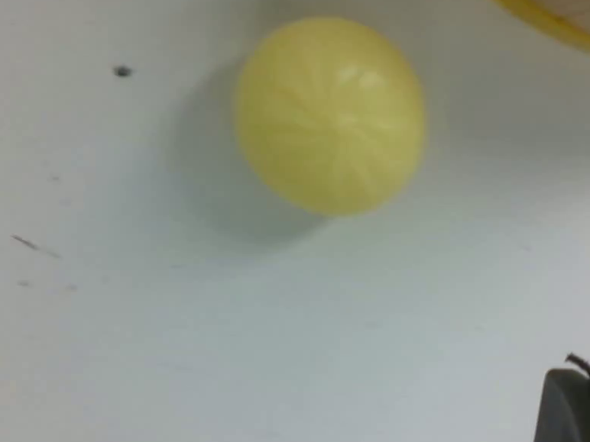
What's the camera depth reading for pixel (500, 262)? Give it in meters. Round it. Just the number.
0.23
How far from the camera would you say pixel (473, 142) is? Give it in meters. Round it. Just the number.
0.22
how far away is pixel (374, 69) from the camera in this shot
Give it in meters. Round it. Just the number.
0.19
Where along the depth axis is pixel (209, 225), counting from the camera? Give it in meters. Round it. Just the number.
0.22
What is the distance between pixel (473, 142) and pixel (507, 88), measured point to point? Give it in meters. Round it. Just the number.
0.02
